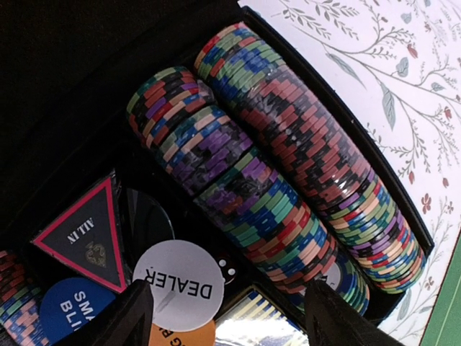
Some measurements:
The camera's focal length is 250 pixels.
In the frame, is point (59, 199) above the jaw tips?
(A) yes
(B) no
(A)
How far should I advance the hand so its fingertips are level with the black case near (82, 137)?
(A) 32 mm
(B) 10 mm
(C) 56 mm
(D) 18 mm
(A)
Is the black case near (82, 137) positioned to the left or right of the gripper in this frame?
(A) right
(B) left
(B)
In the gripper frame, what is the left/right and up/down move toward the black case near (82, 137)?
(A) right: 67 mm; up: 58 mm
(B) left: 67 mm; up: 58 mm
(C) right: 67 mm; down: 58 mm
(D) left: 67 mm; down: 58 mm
(B)
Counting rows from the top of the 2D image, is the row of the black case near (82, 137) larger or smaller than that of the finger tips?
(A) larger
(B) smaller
(B)
